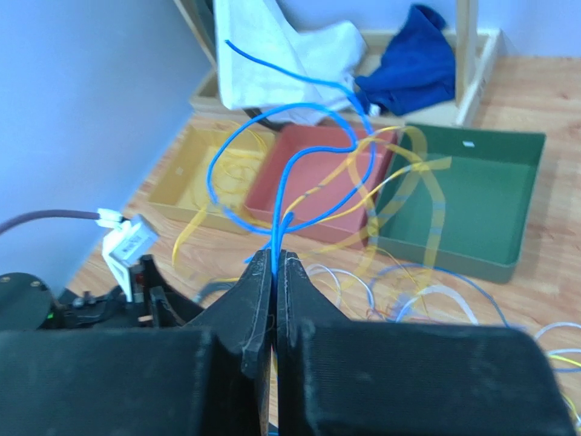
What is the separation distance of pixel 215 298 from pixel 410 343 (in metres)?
0.61

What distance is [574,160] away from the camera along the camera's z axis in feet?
1.81

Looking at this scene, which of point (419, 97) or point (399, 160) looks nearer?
point (399, 160)

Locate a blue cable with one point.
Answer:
(285, 174)

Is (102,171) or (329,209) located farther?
(102,171)

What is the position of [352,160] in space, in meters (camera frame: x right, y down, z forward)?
(0.105, -0.098, 0.672)

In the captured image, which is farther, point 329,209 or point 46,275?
point 46,275

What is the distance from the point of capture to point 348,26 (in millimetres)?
749

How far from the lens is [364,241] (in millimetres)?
557

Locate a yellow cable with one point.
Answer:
[387,181]

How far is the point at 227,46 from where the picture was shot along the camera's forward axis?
1.633ft

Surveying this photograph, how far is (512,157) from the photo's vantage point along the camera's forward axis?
56.7 centimetres

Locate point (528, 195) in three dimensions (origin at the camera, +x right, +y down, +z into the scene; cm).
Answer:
(32.3, -3.0, 54.1)

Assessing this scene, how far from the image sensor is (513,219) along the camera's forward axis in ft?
1.75

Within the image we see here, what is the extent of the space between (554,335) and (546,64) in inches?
17.73

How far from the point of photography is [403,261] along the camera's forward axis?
1.815 ft

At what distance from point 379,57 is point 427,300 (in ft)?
1.64

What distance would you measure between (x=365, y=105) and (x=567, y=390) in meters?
0.49

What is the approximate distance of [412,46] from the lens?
69.0cm
